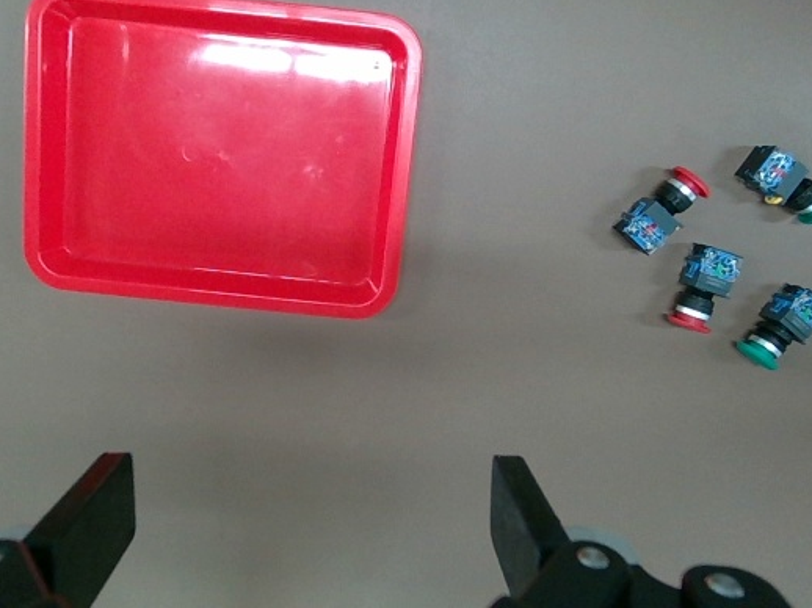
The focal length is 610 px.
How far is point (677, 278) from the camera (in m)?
0.573
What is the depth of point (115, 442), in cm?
59.8
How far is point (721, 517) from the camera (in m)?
0.614
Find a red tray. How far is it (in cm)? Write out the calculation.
Position in the image: (217, 141)
Endpoints: (28, 131), (408, 170)
Span in the image = sqrt((408 - 28)^2 + (170 - 131)^2) = 382 px
Real span: about 32.8 cm
Distance from the camera = focal length * real span / span in the image = 610 * 32.8 / 382 = 52.4 cm
